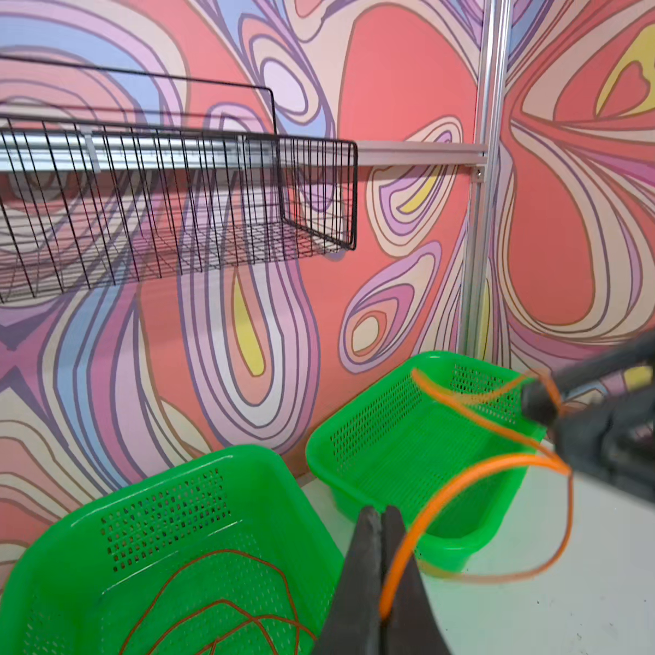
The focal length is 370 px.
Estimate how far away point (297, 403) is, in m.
0.580
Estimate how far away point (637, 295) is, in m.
0.545
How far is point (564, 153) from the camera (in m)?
0.579
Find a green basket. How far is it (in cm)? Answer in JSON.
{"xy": [87, 578], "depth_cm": 39.9}
